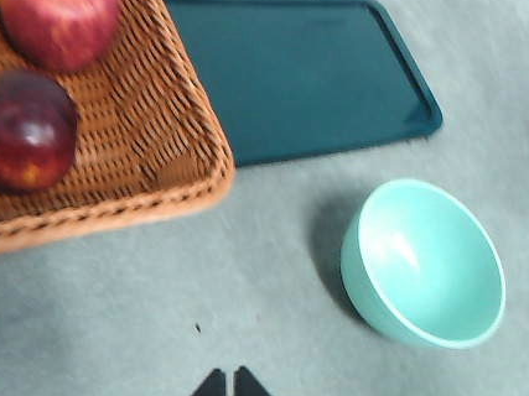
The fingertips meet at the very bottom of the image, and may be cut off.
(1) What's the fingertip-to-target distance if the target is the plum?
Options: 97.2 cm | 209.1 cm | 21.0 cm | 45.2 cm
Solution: 21.0 cm
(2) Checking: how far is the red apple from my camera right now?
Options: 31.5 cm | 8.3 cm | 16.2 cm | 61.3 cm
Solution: 31.5 cm
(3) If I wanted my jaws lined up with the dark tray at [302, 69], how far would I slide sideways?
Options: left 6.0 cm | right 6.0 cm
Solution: right 6.0 cm
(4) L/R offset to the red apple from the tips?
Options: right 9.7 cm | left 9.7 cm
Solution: left 9.7 cm
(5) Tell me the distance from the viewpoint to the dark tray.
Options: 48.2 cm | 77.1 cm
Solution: 48.2 cm
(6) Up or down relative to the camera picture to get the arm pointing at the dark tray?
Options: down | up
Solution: up
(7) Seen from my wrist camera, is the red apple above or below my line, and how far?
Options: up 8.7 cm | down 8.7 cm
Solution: up 8.7 cm
